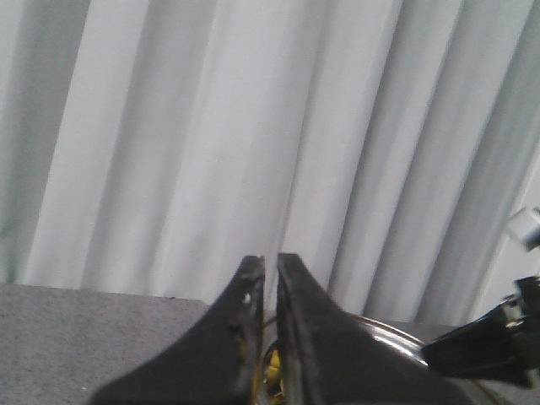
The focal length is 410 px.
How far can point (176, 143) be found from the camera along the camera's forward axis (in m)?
0.624

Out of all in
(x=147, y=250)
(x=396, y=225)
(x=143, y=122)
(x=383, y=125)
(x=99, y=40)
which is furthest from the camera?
(x=396, y=225)

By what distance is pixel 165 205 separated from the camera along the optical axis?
2.118 ft

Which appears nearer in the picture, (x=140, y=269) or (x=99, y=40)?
(x=99, y=40)

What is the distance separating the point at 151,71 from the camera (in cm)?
57.7

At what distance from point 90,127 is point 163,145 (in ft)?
0.333

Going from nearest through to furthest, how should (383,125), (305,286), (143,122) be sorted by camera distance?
(305,286), (143,122), (383,125)

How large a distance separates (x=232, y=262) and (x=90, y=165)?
25.8 cm

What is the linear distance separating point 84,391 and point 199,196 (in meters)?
0.291

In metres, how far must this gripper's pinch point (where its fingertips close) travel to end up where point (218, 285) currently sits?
0.584

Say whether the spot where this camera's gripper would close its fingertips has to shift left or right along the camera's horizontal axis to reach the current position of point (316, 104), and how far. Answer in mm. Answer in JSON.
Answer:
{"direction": "right", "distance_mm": 74}

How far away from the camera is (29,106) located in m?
0.546

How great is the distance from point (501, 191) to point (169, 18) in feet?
2.209

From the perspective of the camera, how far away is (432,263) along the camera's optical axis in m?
0.805

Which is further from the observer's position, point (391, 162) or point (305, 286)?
point (391, 162)

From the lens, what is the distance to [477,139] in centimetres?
75.6

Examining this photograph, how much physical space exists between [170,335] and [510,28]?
0.743 metres

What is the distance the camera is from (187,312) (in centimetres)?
64.0

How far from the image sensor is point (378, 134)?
0.725m

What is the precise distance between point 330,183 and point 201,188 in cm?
21.3

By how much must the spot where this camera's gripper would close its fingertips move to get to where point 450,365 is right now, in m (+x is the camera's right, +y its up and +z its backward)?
(0.132, -0.099, -0.191)

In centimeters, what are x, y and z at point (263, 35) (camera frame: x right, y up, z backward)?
(-1.0, 21.2, -58.7)

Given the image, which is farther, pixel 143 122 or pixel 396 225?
pixel 396 225

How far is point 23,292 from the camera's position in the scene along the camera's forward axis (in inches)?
22.80

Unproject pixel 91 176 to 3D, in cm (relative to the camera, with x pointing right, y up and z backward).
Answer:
(-24.8, 1.2, -57.9)

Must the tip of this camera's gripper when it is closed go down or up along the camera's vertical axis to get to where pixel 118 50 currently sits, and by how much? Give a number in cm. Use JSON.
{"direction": "up", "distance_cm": 20.8}

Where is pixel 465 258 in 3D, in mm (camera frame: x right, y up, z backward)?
(391, -146, -841)
